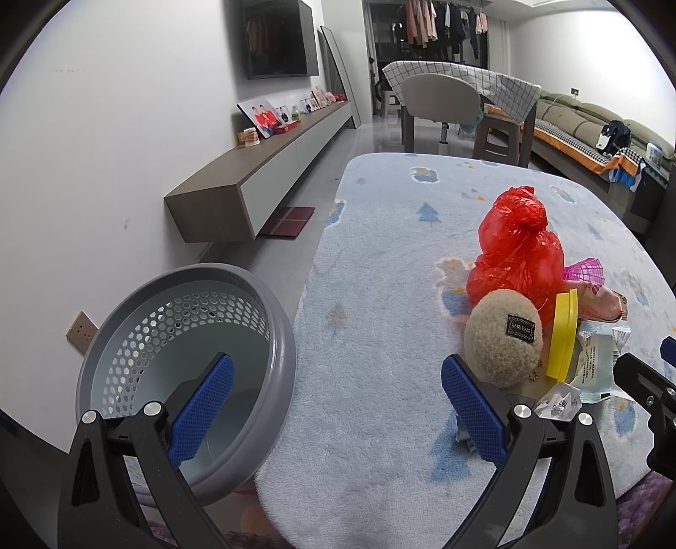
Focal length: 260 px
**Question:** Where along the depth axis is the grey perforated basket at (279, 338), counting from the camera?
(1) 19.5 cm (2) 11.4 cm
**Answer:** 1

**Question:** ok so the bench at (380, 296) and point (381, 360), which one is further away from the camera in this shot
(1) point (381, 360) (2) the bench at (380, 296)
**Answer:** 2

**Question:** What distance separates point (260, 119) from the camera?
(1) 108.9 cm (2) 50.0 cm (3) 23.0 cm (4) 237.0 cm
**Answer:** 1

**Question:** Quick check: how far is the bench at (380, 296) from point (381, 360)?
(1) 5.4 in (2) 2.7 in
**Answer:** 2

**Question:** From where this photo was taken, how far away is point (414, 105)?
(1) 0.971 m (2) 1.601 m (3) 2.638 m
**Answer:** 1

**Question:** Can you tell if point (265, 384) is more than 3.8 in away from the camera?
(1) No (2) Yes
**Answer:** 2

